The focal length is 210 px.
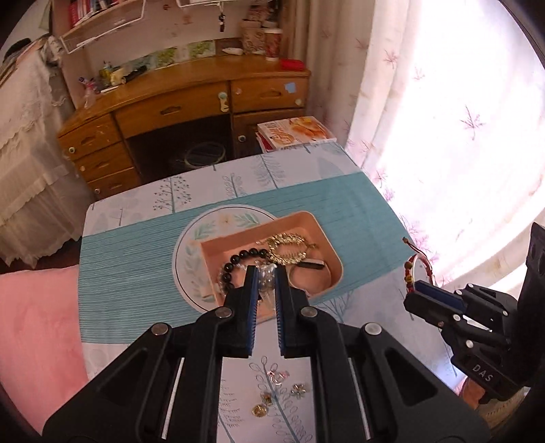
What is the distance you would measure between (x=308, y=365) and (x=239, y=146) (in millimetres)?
916

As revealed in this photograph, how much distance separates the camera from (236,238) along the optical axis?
317 millimetres

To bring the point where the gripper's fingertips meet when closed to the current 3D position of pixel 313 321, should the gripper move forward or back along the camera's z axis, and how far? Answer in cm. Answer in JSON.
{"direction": "back", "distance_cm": 6.0}

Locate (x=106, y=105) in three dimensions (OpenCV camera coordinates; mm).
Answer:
(-686, -462, 605)

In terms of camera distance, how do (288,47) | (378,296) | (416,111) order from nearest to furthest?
(378,296), (416,111), (288,47)

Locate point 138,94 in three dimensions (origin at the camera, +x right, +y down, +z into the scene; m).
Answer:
(-0.520, -0.485, 0.627)

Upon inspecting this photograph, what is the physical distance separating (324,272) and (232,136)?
0.778 meters

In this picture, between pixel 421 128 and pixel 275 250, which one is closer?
pixel 275 250

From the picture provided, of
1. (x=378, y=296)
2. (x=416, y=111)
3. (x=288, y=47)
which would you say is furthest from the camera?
(x=288, y=47)

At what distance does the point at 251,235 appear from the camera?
0.327 metres

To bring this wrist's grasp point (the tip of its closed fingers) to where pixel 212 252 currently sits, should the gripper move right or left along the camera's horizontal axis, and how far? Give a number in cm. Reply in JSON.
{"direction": "left", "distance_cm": 8.5}

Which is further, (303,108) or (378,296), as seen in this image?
(303,108)

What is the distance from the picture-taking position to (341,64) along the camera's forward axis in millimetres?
603

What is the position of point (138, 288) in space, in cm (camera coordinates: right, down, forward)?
(-21.7, 12.5, 28.9)

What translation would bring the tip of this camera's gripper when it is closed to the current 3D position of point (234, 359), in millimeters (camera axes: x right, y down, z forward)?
(-46, 168, 108)

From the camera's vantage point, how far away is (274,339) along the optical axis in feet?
0.845

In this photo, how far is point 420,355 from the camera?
0.218 m

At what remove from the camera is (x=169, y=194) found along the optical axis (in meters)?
0.408

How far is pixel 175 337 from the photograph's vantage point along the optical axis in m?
0.065

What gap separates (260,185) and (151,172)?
0.836 metres

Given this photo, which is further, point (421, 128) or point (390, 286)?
point (421, 128)

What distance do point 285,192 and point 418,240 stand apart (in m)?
0.407

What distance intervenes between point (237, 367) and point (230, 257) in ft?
0.568

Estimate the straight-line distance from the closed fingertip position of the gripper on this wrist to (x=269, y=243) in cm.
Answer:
21.1

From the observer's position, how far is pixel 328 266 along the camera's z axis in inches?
12.11

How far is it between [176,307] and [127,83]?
3.727ft

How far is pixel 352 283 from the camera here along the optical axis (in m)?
0.306
